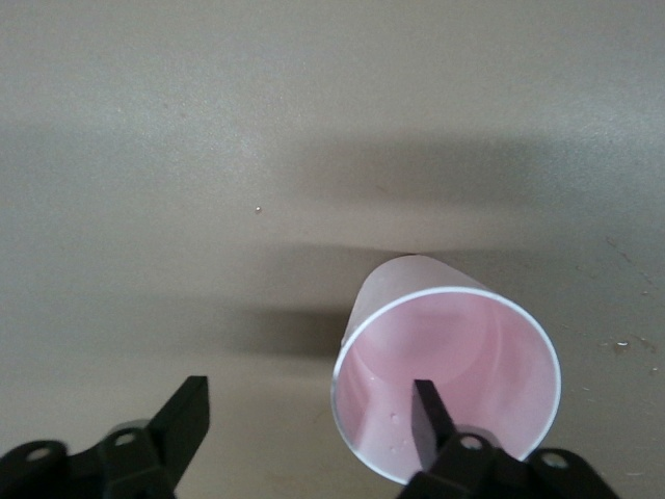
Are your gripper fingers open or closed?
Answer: They are open, with a wide gap between them.
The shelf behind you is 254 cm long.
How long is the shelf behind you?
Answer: The shelf behind me is 254 cm long.
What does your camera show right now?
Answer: A cup with a pink inside and a pale rim is on a plain greyish surface with a few droplets, and two black gripper fingers are at the bottom edge, one of them over the cup's opening.
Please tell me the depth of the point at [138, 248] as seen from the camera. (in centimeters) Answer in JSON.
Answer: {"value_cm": 21.0}
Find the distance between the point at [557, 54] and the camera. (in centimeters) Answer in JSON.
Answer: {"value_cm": 18.2}
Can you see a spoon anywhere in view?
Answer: No, there's no spoon.
